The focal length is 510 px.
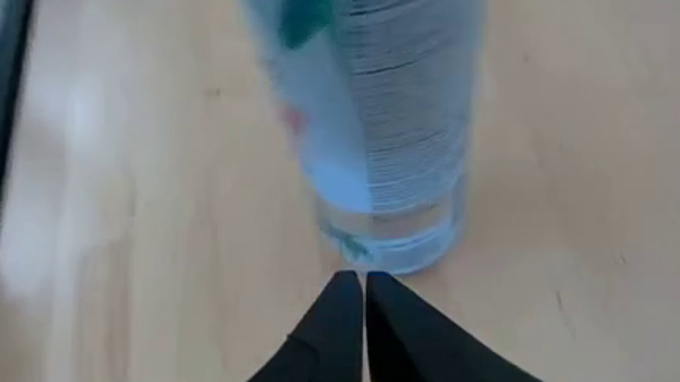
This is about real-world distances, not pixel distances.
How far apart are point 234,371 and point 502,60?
0.568 feet

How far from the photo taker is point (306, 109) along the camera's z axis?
11.6 centimetres

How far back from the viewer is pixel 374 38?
0.10 metres

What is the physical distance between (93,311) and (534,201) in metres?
0.20

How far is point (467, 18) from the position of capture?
103mm

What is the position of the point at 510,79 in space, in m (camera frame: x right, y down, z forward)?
(0.072, -0.047, 0.224)

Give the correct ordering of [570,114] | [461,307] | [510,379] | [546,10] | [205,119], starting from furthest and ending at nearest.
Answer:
[205,119], [546,10], [570,114], [461,307], [510,379]

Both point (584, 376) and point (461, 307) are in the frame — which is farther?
point (461, 307)

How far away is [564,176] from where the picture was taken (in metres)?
0.20

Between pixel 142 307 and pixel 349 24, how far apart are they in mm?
179

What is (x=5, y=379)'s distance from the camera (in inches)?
9.06

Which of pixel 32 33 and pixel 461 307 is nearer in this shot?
pixel 461 307

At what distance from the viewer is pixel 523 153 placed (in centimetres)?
20.7

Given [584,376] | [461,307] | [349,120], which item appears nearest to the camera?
[349,120]

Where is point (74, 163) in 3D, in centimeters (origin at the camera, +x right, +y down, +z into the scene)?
(-14.8, -1.5, 28.2)

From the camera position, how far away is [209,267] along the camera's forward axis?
225 mm

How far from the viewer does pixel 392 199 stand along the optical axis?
0.14m

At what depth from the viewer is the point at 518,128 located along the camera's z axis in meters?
0.21

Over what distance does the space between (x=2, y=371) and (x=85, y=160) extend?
115 mm

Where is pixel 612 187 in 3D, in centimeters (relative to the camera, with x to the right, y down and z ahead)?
(9.9, -0.1, 19.2)

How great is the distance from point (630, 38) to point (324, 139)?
162 millimetres

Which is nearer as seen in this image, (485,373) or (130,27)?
(485,373)

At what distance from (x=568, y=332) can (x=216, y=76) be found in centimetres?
20.8
